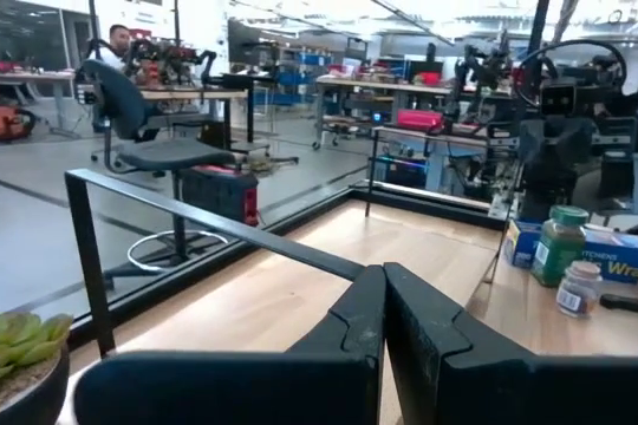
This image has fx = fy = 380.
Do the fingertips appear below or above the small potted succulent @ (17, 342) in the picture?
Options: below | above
above
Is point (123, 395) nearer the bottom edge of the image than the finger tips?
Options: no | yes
yes
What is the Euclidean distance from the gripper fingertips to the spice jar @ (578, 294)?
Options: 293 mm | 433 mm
433 mm
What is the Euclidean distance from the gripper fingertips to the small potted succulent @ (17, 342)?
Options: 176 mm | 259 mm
259 mm
